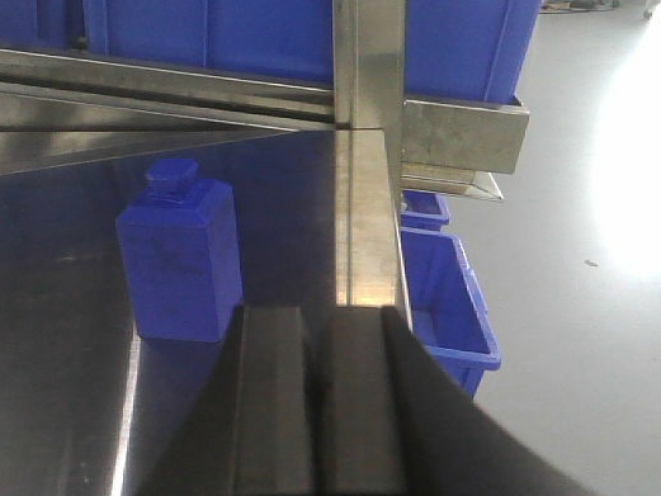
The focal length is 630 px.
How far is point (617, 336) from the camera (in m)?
1.39
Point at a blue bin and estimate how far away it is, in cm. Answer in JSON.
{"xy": [449, 313], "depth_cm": 116.4}
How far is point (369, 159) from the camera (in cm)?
52.2
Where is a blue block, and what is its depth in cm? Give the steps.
Location: (179, 227)
Opposite edges: (170, 158), (187, 339)
Size in the image = √((187 - 170)² + (339 - 158)²) = 182 px
True size ≈ 9.3 cm
Distance = focal length × true size / size in the image = 630 × 9.3 / 182 = 32.2 cm
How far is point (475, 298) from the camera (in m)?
1.06
